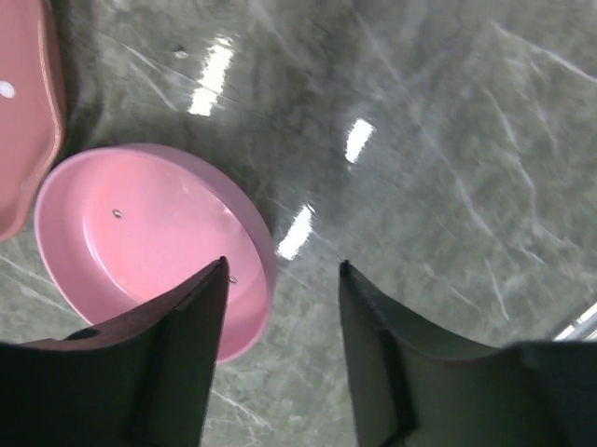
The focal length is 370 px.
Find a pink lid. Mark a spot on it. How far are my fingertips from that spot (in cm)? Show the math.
Where the fingertips would meet: at (282, 269), depth ≈ 14.9 cm
Pink lid: at (149, 242), depth ≈ 18.0 cm
Forward = object depth − fingertip depth = 18.0 − 14.9 = 3.1 cm
Right of the fingertips ≈ -6.7 cm
Down from the fingertips ≈ -0.9 cm
Distance = √(forward² + right² + down²) = √(3.1² + (-6.7)² + (-0.9)²) = 7.4 cm
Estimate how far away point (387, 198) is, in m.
0.180
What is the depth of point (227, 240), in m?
0.170
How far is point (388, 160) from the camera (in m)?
0.170
